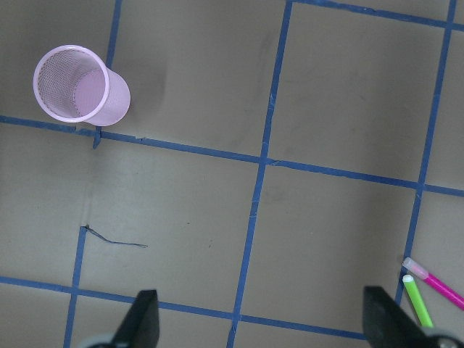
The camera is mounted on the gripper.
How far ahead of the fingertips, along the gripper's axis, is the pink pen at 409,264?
328 mm.
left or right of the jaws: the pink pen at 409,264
Right, that's it.
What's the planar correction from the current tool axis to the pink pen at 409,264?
Move the gripper 248 mm right and 113 mm down.
